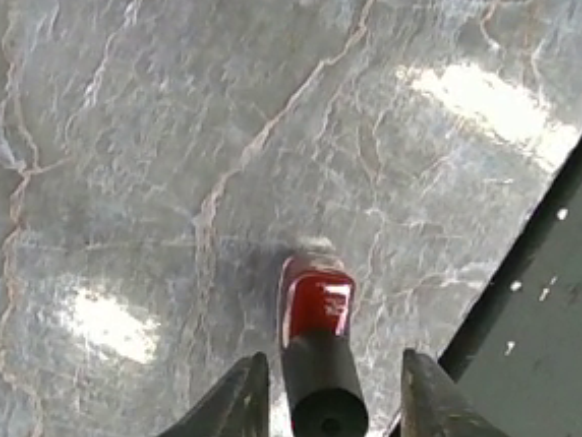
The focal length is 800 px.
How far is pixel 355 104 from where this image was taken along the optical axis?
20.2cm

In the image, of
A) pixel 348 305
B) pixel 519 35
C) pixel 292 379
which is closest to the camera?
pixel 292 379

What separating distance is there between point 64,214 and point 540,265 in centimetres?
12.4

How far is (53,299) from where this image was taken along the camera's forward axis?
20.5 centimetres

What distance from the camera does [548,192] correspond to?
21.0 cm

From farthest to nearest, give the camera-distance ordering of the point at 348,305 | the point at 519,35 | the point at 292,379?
1. the point at 519,35
2. the point at 348,305
3. the point at 292,379

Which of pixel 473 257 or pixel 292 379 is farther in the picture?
pixel 473 257

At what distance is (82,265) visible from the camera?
0.204 metres

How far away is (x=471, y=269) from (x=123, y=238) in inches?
3.56

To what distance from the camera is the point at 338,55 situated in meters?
0.200

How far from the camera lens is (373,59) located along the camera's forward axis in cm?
20.1

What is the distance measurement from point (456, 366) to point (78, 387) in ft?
0.330

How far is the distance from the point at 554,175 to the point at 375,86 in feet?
0.174

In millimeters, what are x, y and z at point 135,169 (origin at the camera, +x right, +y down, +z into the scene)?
(-38, -12, 201)

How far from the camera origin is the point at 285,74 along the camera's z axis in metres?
0.200

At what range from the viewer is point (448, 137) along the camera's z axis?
204 millimetres

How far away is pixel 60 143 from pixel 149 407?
0.234 ft

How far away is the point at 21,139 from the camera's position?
199mm

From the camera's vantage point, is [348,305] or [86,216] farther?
[86,216]

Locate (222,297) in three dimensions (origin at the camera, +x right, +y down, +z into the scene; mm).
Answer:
(-17, 21, 207)

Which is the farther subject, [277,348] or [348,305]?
[277,348]

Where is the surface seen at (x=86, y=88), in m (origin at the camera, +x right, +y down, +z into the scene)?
(-0.049, -0.031, 0.198)

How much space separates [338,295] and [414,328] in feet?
0.134
